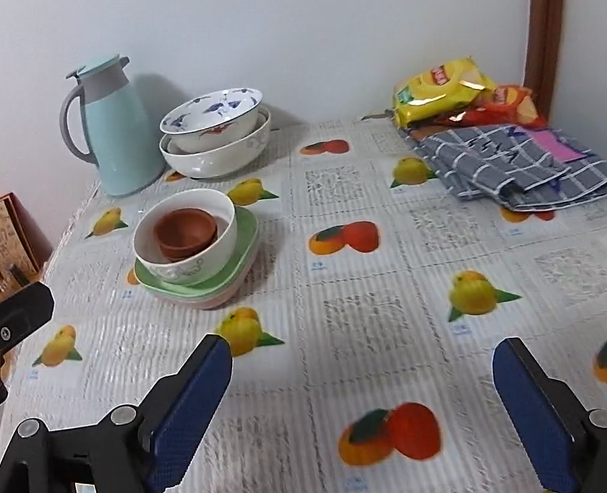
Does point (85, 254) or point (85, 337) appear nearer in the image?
point (85, 337)

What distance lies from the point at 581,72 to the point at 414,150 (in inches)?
16.27

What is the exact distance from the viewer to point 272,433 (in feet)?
0.93

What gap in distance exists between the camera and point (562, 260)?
1.161 ft

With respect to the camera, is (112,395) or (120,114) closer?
(112,395)

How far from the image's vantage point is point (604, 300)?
0.30m

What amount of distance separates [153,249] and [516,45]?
799 millimetres

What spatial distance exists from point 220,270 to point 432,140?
35.1 cm

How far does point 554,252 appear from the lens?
14.35 inches

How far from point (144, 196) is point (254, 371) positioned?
1.333ft

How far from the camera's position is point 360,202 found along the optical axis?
0.49 metres

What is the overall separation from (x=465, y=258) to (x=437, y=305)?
0.254ft

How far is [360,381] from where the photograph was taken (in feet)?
1.01

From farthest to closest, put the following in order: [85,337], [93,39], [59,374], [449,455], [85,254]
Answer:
[93,39]
[85,254]
[85,337]
[59,374]
[449,455]

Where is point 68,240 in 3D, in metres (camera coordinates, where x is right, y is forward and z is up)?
(-0.407, 0.544, 0.009)

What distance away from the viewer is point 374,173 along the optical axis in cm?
53.8

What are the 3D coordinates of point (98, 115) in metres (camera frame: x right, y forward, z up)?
(-0.347, 0.521, 0.210)

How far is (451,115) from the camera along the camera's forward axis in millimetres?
590

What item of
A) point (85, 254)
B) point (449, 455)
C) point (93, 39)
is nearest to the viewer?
point (449, 455)

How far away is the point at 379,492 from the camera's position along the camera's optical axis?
233 millimetres

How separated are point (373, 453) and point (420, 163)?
42.2 centimetres

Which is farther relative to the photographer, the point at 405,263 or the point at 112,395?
the point at 405,263

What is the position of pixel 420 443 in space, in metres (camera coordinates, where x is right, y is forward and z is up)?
(0.088, 0.256, -0.159)
